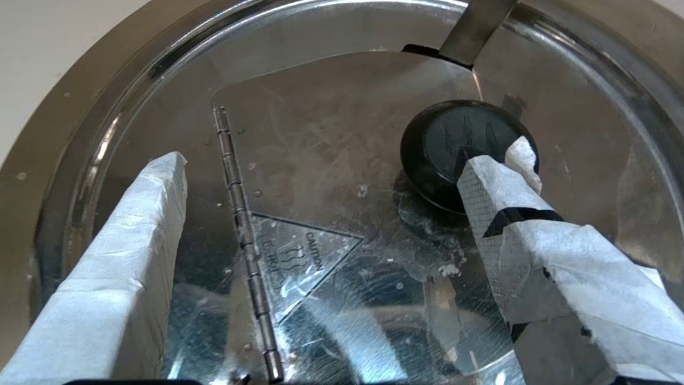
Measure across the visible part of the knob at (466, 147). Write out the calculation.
Actual span ≈ 3.9 cm
Edges: (410, 180), (517, 119)
Apparent span = √((517 - 410)² + (180 - 119)²) = 123 px
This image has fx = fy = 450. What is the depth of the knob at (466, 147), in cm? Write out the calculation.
Distance from the camera = focal length × actual span / apparent span = 450 × 3.9 / 123 = 14.3 cm
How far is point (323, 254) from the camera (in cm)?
15.4
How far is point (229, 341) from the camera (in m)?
0.144
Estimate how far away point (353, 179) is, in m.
0.166
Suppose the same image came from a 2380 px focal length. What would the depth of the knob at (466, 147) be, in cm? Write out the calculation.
Distance from the camera = focal length × actual span / apparent span = 2380 × 3.9 / 123 = 75.5 cm
